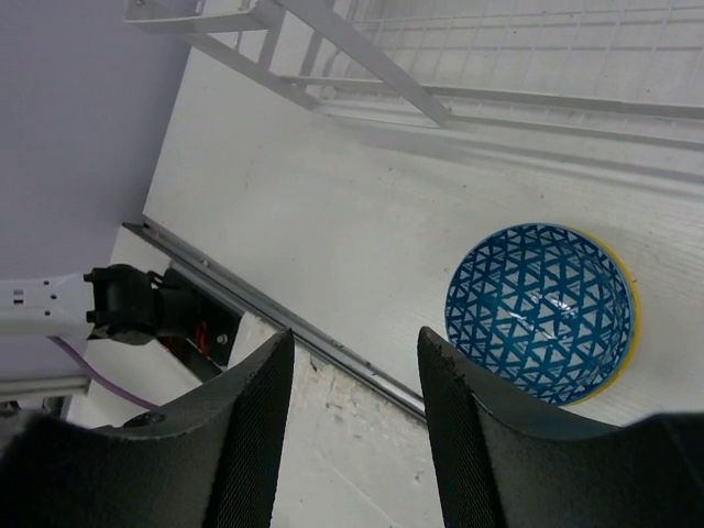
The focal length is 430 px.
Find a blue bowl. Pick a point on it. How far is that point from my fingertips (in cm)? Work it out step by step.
Where the fingertips would meet: pixel (356, 323), depth ≈ 14.9 cm
Blue bowl: pixel (539, 314), depth ≈ 31.1 cm
Ahead = object depth − fingertip depth = 31.1 − 14.9 = 16.2 cm
Right of the fingertips ≈ 13.0 cm
Down from the fingertips ≈ 1.3 cm
Total distance = √(ahead² + right² + down²) = √(16.2² + 13.0² + 1.3²) = 20.8 cm
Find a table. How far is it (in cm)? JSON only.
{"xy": [319, 209], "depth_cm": 49.2}
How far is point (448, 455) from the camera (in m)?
0.099
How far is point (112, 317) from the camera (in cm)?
47.4
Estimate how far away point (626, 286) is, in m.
0.241
